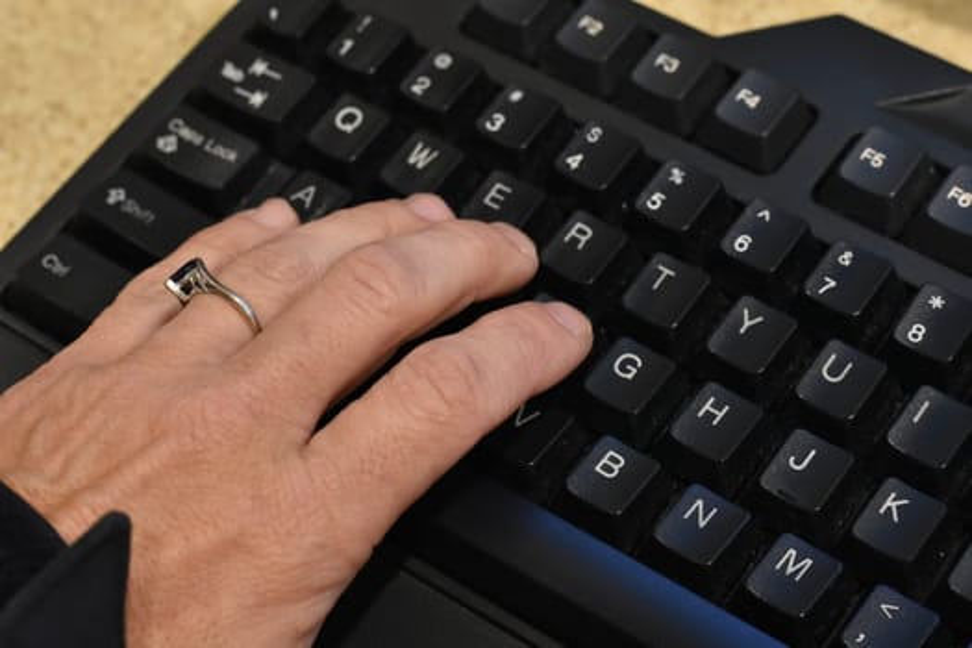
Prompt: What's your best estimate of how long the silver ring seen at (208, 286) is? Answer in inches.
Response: 0.9 inches

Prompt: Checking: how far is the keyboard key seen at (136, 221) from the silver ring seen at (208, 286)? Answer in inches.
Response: 1.1 inches

